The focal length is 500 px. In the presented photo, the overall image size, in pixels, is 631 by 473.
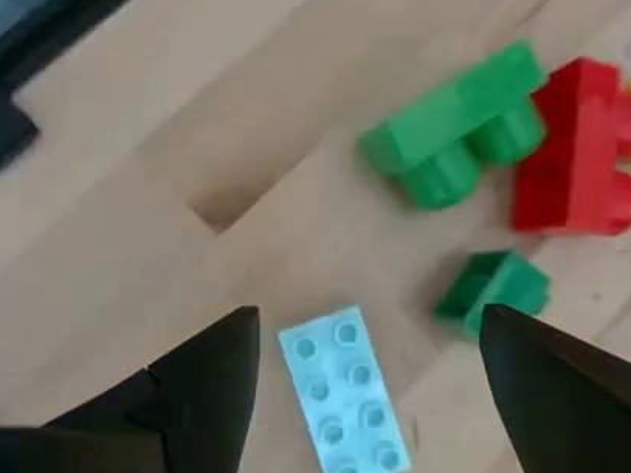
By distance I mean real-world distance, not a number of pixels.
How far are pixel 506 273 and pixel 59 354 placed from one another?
161mm

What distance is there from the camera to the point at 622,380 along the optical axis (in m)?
0.068

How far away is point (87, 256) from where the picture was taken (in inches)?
7.27

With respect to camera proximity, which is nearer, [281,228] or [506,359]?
[506,359]

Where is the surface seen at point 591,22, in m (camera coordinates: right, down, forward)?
(0.121, -0.094, 0.216)

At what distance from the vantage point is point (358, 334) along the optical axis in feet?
0.602

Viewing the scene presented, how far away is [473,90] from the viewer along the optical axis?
174 millimetres

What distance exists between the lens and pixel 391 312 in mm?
196

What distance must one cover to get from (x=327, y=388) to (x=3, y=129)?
14.8 centimetres

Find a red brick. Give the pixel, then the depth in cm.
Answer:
(579, 146), 17.6 cm

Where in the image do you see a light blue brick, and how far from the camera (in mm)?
(348, 400), 182 mm

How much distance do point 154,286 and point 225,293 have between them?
1.04 inches

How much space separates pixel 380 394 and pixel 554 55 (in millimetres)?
160

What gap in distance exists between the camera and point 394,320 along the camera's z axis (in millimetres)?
196

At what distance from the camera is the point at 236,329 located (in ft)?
0.296

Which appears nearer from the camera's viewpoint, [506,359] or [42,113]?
[506,359]

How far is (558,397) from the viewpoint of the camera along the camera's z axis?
7.5cm

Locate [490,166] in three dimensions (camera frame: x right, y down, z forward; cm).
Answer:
(7.2, -2.9, 20.5)
